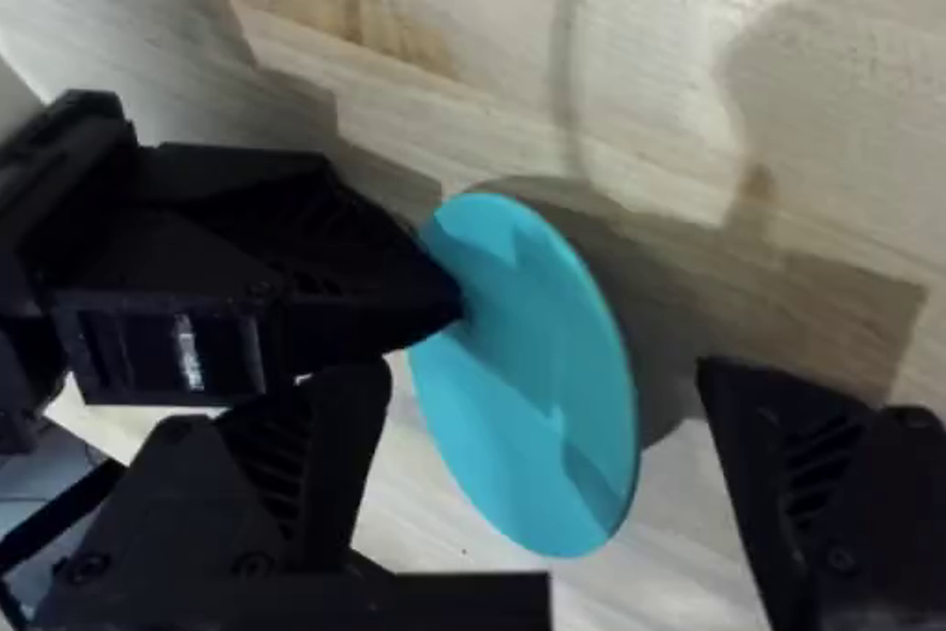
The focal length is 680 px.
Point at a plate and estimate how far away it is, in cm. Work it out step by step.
Position in the image: (535, 394)
Edges: (451, 198), (591, 549)
Apparent span = √((591 - 451)² + (549 - 198)²) = 378 px
Physical span ≈ 11.1 cm
Distance = focal length · physical span / apparent span = 680 · 11.1 / 378 = 20.0 cm
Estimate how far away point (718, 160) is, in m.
0.170
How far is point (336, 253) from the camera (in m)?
0.207
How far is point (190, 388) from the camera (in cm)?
17.8
